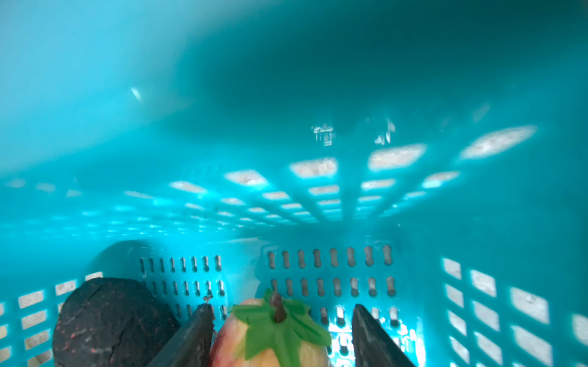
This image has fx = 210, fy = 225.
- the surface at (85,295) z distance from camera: 11.4 centimetres
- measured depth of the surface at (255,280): 12.7 centimetres
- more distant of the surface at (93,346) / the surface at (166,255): the surface at (166,255)
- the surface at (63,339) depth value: 10.5 centimetres
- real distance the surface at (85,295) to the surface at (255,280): 9.4 centimetres
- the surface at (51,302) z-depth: 11.9 centimetres
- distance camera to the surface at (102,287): 11.9 centimetres
